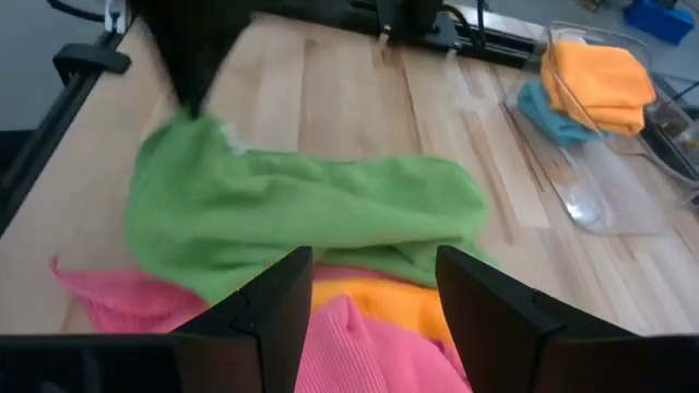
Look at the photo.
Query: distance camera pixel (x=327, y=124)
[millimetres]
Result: 379
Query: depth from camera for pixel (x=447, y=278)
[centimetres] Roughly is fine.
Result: 10
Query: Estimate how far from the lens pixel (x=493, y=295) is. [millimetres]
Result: 74
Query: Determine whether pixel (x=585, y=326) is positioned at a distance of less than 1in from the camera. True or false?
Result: false
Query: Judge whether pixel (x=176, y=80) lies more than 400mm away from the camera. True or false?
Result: false
